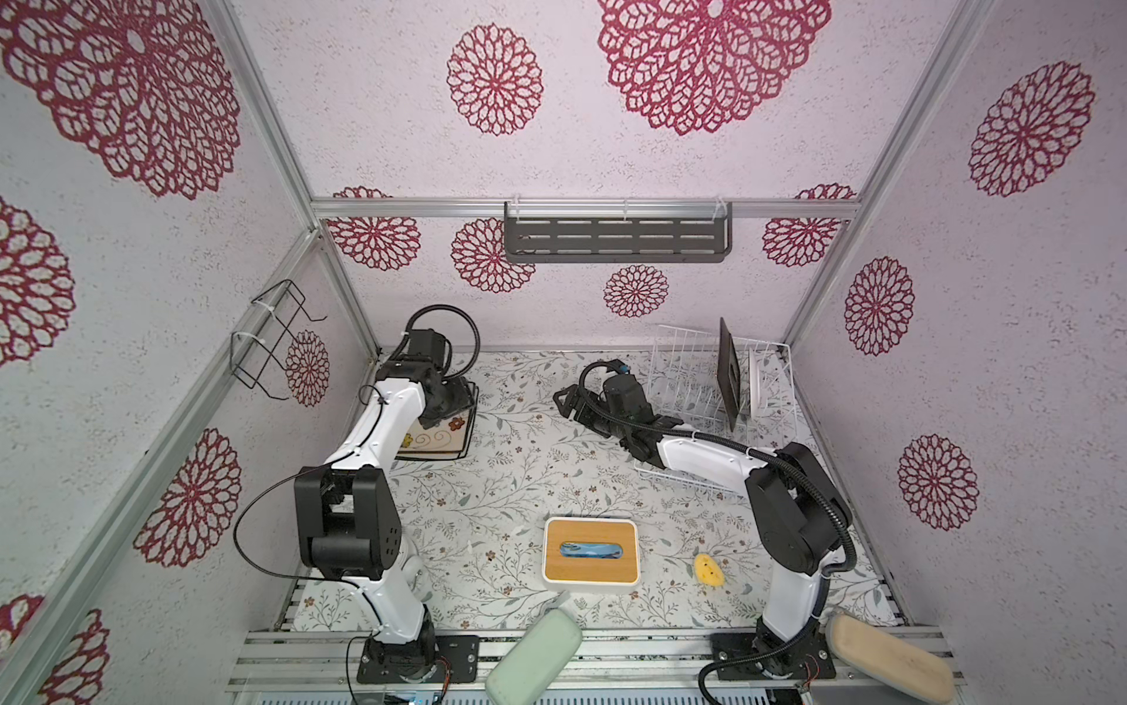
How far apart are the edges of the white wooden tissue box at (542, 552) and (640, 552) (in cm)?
18.5
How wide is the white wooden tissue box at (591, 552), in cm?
12.6
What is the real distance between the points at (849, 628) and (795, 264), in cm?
79.7
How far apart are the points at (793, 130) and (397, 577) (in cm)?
103.9
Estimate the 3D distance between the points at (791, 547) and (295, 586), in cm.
88.7
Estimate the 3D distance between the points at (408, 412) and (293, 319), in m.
0.423
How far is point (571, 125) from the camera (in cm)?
83.2
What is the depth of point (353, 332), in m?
1.179
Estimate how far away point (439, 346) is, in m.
0.757
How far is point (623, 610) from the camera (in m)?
0.813
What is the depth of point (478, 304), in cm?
115.8
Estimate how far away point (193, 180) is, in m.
0.659
